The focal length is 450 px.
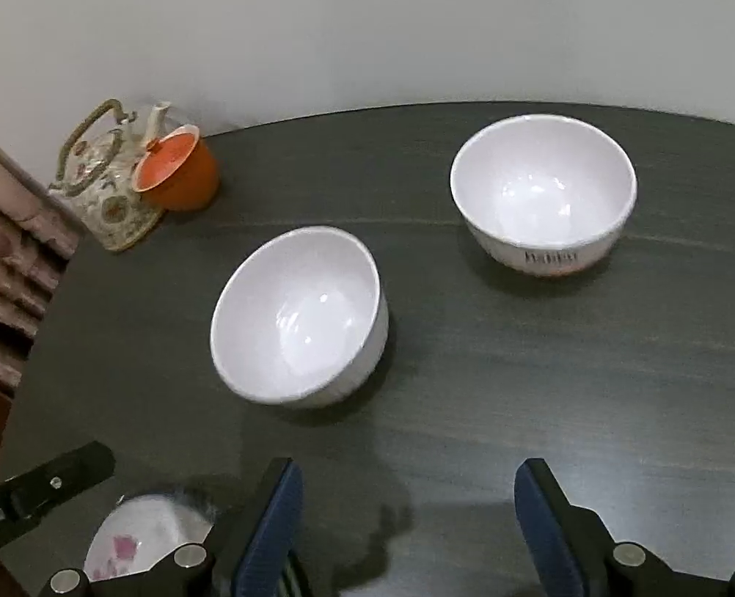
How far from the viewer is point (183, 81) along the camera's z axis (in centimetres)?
45.8

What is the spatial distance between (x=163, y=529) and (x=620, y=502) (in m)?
0.283

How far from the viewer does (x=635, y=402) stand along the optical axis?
8.57 inches

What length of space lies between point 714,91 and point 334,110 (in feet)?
1.217

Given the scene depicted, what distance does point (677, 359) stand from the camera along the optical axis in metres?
0.220

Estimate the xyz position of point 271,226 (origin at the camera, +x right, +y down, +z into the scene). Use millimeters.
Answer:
(-85, -64, 392)

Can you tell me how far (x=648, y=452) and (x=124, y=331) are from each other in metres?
0.445

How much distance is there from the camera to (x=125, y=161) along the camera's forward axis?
424 mm

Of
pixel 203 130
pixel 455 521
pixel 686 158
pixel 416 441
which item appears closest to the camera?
pixel 455 521

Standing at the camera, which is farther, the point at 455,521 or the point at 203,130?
the point at 203,130

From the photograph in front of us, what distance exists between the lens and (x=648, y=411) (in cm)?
21.3

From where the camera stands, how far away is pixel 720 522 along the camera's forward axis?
165 mm

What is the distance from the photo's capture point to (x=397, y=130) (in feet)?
1.323

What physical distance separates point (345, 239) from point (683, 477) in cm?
23.8

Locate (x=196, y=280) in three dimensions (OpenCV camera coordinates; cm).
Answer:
(-15.7, -1.9, 39.5)

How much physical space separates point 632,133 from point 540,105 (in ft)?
0.286

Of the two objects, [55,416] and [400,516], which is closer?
[400,516]

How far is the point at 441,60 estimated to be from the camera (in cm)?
36.2

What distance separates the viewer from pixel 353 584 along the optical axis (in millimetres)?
220

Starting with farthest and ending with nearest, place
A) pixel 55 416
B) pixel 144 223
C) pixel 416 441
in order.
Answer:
1. pixel 144 223
2. pixel 55 416
3. pixel 416 441

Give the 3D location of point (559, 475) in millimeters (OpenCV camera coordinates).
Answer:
(103, 94, 214)

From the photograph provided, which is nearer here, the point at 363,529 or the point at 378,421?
the point at 363,529

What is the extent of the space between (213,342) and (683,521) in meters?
0.291
